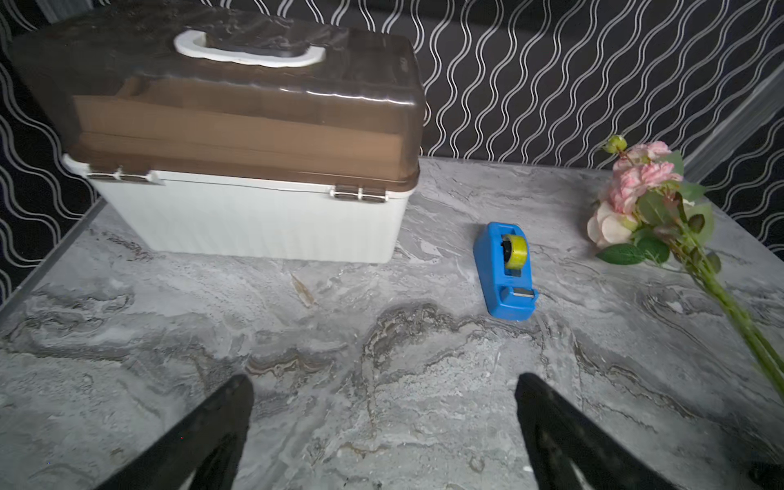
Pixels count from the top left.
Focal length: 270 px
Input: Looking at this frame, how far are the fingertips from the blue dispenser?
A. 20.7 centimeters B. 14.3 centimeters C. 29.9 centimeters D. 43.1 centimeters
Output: C.
